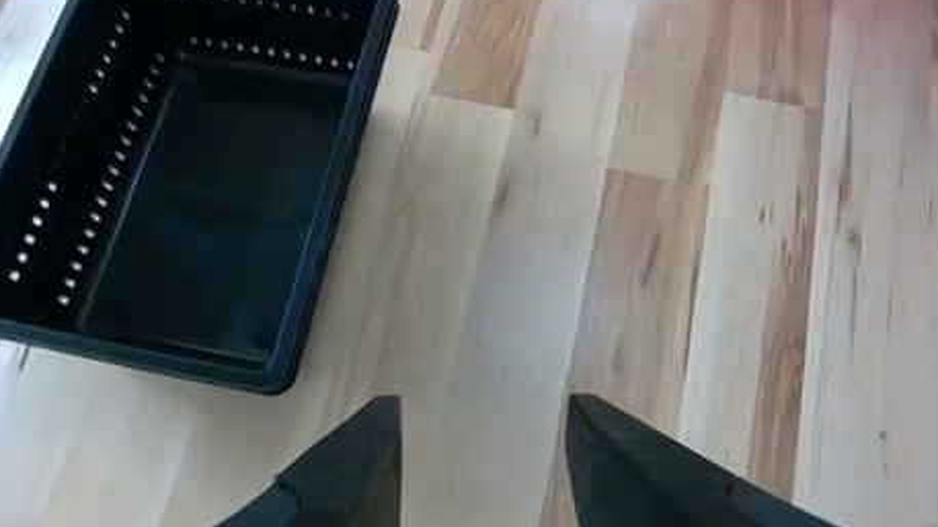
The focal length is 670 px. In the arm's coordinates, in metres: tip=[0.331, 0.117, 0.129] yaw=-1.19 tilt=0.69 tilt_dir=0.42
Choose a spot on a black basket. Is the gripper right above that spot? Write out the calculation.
Black basket: pixel (171, 154)
Spot straight below the gripper: (476, 498)
Offset right in the picture ≈ -0.128 m
Offset up in the picture ≈ 0.142 m
Picture right, in the arm's axes = (cos(yaw), sin(yaw)) = (cos(-1.19), sin(-1.19)) = (0.372, -0.928)
Picture up, in the arm's axes = (-sin(yaw), cos(yaw)) = (0.928, 0.372)
Move = offset right × picture right + offset up × picture up = -0.128 × (0.372, -0.928) + 0.142 × (0.928, 0.372) = (0.084, 0.172) m
Goal = tip + move = (0.331, 0.117) + (0.084, 0.172) = (0.415, 0.289) m
Length of the move = √(0.084² + 0.172²) = 0.191 m
Lined up (within 0.02 m)? 0.191 ≥ 0.02, so no
